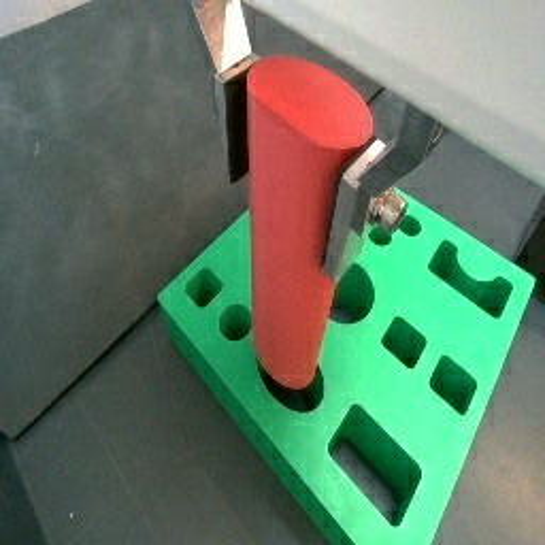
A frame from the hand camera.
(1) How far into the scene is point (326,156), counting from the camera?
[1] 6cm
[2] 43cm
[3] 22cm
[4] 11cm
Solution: 4
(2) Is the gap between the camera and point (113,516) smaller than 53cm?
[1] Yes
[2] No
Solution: 1
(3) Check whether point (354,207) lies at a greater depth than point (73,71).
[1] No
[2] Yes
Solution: 1
